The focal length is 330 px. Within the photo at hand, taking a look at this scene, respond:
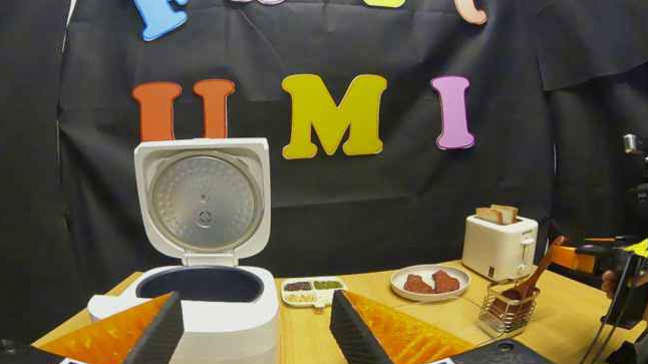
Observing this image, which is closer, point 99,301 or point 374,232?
point 99,301

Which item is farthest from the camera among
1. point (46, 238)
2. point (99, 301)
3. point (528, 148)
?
point (528, 148)

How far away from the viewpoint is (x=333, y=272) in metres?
1.01

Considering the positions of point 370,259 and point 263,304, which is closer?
point 263,304

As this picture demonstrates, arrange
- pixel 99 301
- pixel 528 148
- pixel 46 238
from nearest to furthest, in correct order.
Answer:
pixel 99 301, pixel 46 238, pixel 528 148

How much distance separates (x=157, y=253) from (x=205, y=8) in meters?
0.91

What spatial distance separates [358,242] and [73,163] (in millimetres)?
954

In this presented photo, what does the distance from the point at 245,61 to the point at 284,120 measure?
0.786 feet

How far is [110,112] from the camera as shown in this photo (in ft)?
2.61

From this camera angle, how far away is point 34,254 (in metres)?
0.61

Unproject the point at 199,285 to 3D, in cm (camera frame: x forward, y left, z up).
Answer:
(49.1, 20.5, -20.5)

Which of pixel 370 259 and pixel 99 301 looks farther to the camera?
pixel 370 259

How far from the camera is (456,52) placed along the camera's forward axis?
0.96 metres

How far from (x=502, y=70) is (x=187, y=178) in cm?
108.3

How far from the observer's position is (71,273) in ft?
2.51

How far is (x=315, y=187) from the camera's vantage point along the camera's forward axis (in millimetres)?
968

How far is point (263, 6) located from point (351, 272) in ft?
3.35

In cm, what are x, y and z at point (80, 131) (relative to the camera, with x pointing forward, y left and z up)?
(76.1, 73.7, 16.3)

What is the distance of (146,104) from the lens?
2.713ft

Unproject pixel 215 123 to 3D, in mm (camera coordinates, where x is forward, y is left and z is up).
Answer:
(881, 316, 192)

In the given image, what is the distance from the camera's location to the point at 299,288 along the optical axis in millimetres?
715

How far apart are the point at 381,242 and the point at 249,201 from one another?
0.63 metres

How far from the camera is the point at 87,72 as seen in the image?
29.52 inches
